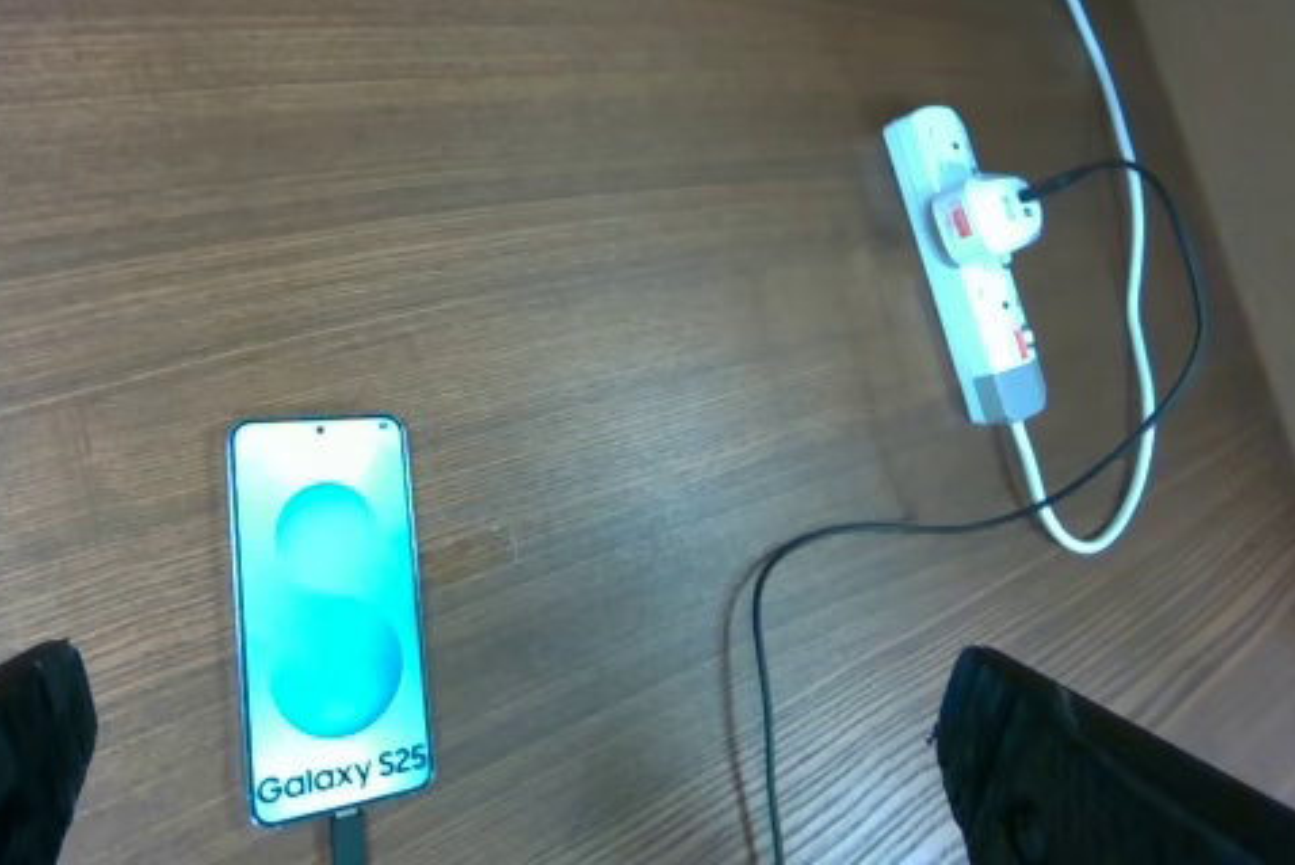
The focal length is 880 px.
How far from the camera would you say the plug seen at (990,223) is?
0.513 metres.
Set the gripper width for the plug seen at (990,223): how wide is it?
0.062 metres.
